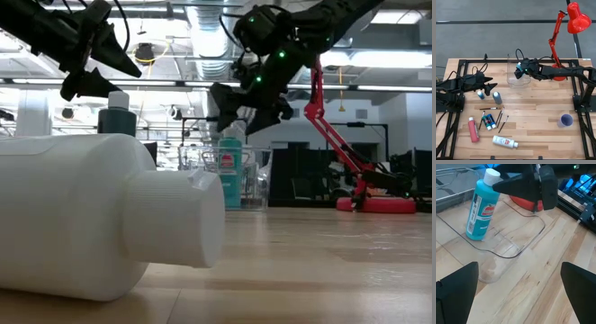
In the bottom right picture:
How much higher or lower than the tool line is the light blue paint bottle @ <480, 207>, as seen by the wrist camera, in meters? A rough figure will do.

Target offset 0.01 meters up.

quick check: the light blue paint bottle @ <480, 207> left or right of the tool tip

I'd say left.

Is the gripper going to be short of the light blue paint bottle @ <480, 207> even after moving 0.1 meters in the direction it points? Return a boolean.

True

